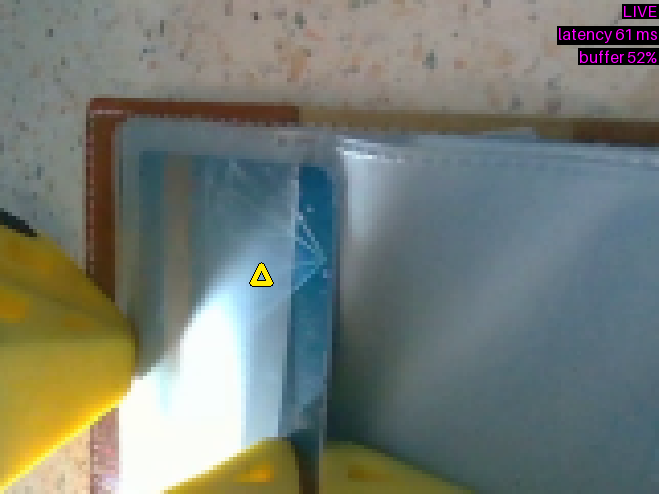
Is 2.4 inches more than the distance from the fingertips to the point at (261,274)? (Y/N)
Y

